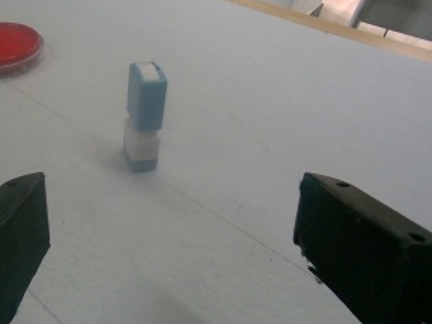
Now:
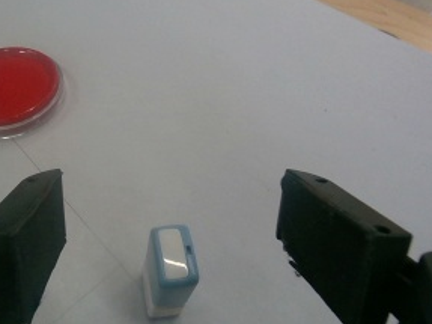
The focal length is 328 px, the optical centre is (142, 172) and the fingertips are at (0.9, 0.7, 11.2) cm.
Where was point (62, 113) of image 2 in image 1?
[43, 65]
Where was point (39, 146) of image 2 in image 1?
[27, 84]
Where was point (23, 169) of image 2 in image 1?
[15, 97]
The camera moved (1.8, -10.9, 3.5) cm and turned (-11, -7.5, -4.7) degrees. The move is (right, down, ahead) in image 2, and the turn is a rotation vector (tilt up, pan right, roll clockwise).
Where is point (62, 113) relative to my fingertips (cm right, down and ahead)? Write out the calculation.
Same point in image 1: (43, 65)
Lens distortion: small
Without the rotation = (43, 65) rotated by (11, 7.5, 4.7) degrees = (94, -12)
Parallax in y = -12 - 113 = -125 px
Pixels from centre = -12 - 172 = -184 px
Depth = (focal length * move down - pixels from centre * move ahead) / parallax = (328 * (-10.9) - (-184) * 3.5) / (-125) = (-3575.2 - (-644)) / (-125) = -2931.2 / (-125) = 23.4 cm
Right of the camera = (x - centre x) * depth / focal length = (62 - 142) * 23.4 / 328 = -5.7 cm
Down from the camera = (y - centre y) * depth / focal length = (113 - 172) * 23.4 / 328 = -4.2 cm
Offset = (right, down, depth) - fingertips = (-5.7, -4.2, 23.4) - (0.9, 0.7, 11.2) = (-6.6, -4.9, 12.2) cm
Between the fingers? no
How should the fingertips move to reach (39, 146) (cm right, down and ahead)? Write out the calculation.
Same point in image 1: (27, 84)
Lens distortion: small
Without the rotation = (27, 84) rotated by (11, 7.5, 4.7) degrees = (77, 9)
Parallax in y = 9 - 146 = -137 px
Pixels from centre = 9 - 172 = -163 px
Depth = (focal length * move down - pixels from centre * move ahead) / parallax = (328 * (-10.9) - (-163) * 3.5) / (-137) = (-3575.2 - (-570.5)) / (-137) = -3004.7 / (-137) = 21.9 cm
Right of the camera = (x - centre x) * depth / focal length = (39 - 142) * 21.9 / 328 = -6.9 cm
Down from the camera = (y - centre y) * depth / focal length = (146 - 172) * 21.9 / 328 = -1.7 cm
Offset = (right, down, depth) - fingertips = (-6.9, -1.7, 21.9) - (0.9, 0.7, 11.2) = (-7.8, -2.4, 10.7) cm
Between the fingers? no
